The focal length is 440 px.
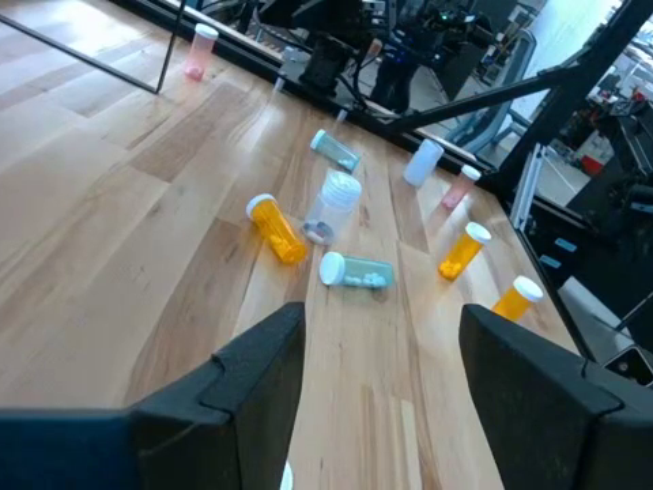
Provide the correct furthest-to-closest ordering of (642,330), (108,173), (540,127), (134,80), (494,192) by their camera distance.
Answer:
1. (642,330)
2. (494,192)
3. (540,127)
4. (134,80)
5. (108,173)

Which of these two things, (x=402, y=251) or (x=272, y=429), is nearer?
(x=272, y=429)

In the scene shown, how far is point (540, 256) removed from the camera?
0.827m

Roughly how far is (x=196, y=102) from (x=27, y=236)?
0.292m

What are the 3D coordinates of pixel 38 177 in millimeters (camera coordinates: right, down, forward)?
(-203, -48, 321)

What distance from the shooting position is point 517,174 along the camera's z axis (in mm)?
750

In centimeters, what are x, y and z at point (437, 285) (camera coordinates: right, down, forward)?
(11.4, 4.1, 44.7)

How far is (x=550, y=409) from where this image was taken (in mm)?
67

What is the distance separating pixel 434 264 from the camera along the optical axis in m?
0.475

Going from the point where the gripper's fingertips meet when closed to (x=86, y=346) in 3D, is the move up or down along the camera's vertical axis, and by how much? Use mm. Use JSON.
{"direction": "down", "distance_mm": 35}

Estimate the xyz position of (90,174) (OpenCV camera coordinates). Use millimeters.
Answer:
(-180, -54, 347)

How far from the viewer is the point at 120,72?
1.626 ft

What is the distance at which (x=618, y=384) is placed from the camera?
6.5cm

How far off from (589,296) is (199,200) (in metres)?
3.534

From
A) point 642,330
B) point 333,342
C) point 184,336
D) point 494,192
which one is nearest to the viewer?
point 184,336

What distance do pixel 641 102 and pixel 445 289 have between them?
2.503 ft

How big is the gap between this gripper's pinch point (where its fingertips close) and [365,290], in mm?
278

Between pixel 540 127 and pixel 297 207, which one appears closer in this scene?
pixel 297 207

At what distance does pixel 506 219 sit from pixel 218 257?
20.81 inches

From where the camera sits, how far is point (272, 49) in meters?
0.760

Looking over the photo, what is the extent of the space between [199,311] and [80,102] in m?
0.255

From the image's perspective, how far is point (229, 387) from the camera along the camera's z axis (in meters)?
0.065

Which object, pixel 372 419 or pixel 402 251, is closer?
pixel 372 419

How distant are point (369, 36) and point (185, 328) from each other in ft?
1.418

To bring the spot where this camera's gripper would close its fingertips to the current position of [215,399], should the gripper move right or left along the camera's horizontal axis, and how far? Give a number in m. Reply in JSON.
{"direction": "left", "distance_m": 0.032}

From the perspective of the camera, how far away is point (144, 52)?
57.1 cm

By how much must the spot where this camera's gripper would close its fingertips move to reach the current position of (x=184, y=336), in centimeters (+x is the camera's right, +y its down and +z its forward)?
(-10.3, 3.6, 16.7)
